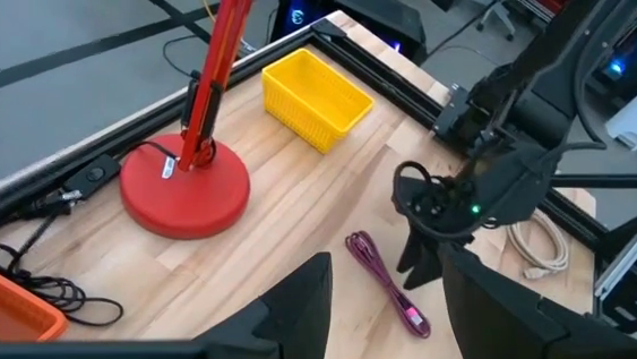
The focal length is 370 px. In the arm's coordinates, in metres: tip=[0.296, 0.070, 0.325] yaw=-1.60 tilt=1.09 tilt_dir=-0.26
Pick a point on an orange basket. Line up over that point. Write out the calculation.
Orange basket: at (28, 321)
Spot straight below the gripper: below the picture
Gap right in the picture ≈ -0.187 m
Gap up in the picture ≈ 0.068 m
Picture right, in the arm's axes = (cos(yaw), sin(yaw)) = (cos(-1.60), sin(-1.60)) = (-0.029, -1.000)
Picture up, in the arm's axes = (-sin(yaw), cos(yaw)) = (1.000, -0.029)
Move = gap right * picture right + gap up * picture up = -0.187 * (-0.029, -1.000) + 0.068 * (1.000, -0.029) = (0.073, 0.185) m
Target = tip + move = (0.296, 0.070) + (0.073, 0.185) = (0.369, 0.255) m
Length of the move = sqrt(0.073^2 + 0.185^2) = 0.199 m
Lined up already (within 0.02 m)? 0.199 >= 0.02, so no
